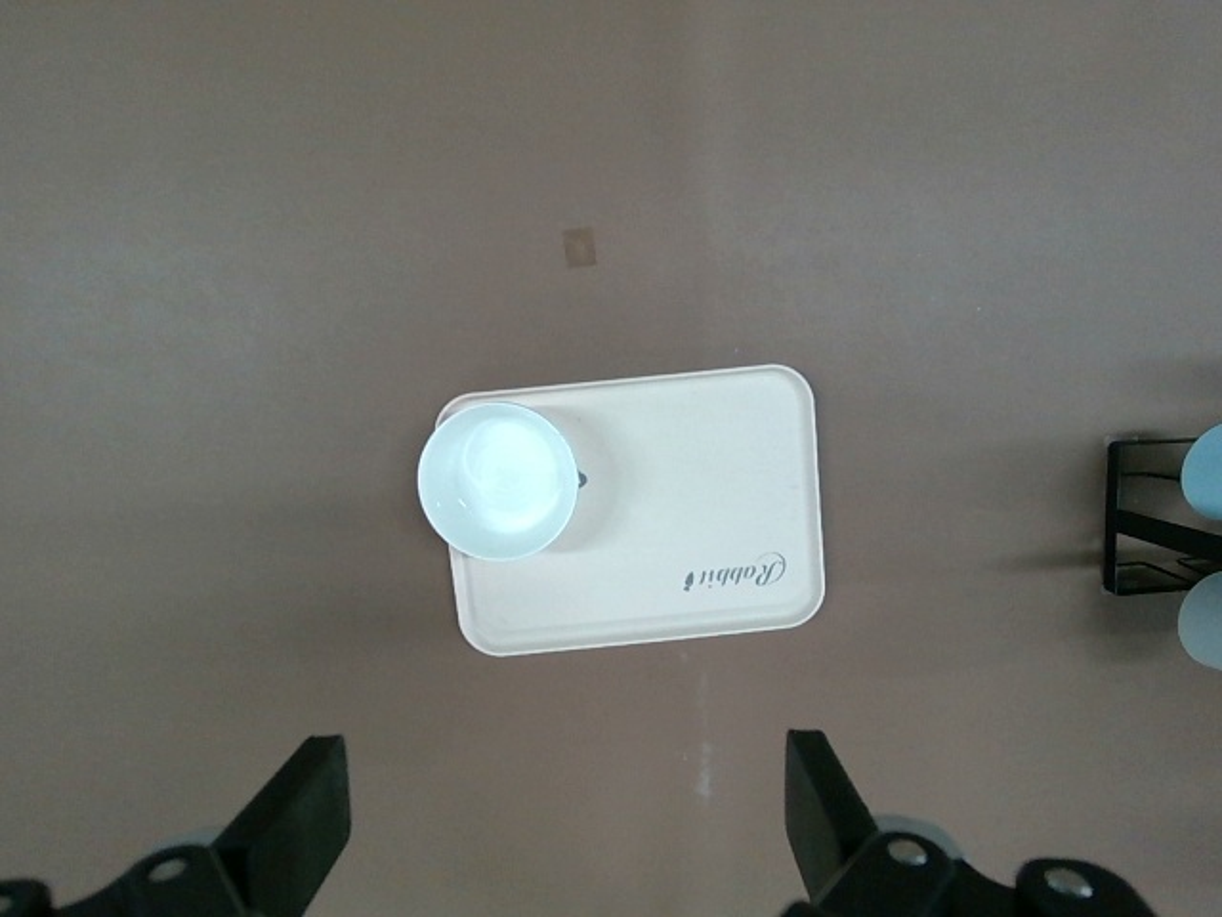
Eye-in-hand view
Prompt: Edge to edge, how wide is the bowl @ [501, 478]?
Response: 120 millimetres.

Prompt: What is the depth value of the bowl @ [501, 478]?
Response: 593 millimetres.

